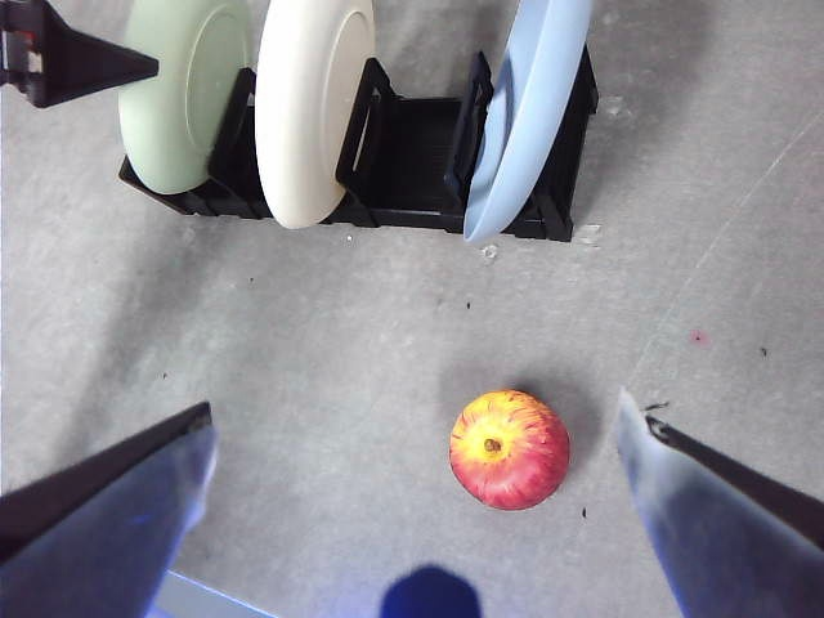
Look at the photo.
Sideways and up-down adjustment to point the claw at the plate at (173, 110)?
0.174 m to the left, then 0.053 m up
Sideways and up-down adjustment to point the claw at the apple at (510, 440)?
0.052 m to the right, then 0.123 m down
Along the approach axis, how far is the apple at (510, 440) ahead of the jaws?
around 0.173 m
How far is the plate at (173, 110) in front of your fingers, counting only the gripper's forward direction?
around 0.317 m
